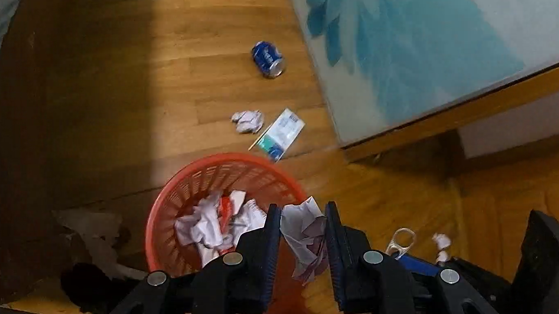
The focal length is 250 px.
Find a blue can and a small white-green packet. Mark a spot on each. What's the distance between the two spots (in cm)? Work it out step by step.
Blue can: pixel (267, 59), depth ≈ 67.5 cm
Small white-green packet: pixel (281, 133), depth ≈ 69.8 cm
Difference in the image plane ≈ 21.6 cm
Depth difference = 69.8 − 67.5 = 2.3 cm
Distance = √(difference in the image plane² + depth difference²) = √(21.6² + 2.3²) = 21.7 cm
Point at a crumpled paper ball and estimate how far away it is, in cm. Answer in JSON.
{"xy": [303, 233], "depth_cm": 12.0}
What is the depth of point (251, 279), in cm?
6.8
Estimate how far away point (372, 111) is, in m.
0.638
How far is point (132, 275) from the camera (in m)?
0.337
